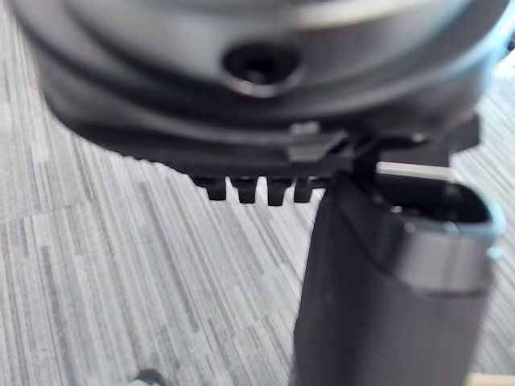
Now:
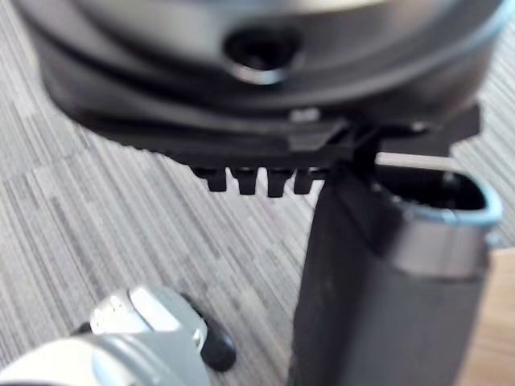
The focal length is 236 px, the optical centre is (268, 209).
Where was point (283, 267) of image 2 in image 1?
[264, 349]
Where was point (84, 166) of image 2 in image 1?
[83, 217]
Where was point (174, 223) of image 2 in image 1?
[158, 286]
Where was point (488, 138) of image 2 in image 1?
hidden
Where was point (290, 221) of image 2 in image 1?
[277, 296]
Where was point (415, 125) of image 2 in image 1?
moved
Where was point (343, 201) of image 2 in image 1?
on the gripper
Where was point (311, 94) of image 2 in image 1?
moved
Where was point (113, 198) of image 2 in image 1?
[103, 253]
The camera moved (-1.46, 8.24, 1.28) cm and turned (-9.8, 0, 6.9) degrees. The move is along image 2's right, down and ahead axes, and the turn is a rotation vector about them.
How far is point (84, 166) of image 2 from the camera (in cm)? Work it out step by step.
In image 1: (83, 217)
Lens distortion: small
With the camera's turn undone = (83, 217) rotated by (9.8, 0, -6.9) degrees = (83, 199)
Disparity in y = 199 - 166 = 33 px
Pixels from centre = 199 - 209 = -10 px
Depth = (focal length * move down - pixels from centre * move ahead) / disparity = (236 * 8.24 - (-10) * 1.28) / 33 = (1944.64 - (-12.8)) / 33 = 1957.44 / 33 = 59.3 cm
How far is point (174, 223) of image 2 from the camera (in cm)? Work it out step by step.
In image 1: (158, 286)
Lens distortion: small
With the camera's turn undone = (158, 286) rotated by (9.8, 0, -6.9) degrees = (170, 255)
Disparity in y = 255 - 223 = 32 px
Pixels from centre = 255 - 209 = 46 px
Depth = (focal length * move down - pixels from centre * move ahead) / disparity = (236 * 8.24 - 46 * 1.28) / 32 = (1944.64 - 58.88) / 32 = 1885.76 / 32 = 58.9 cm
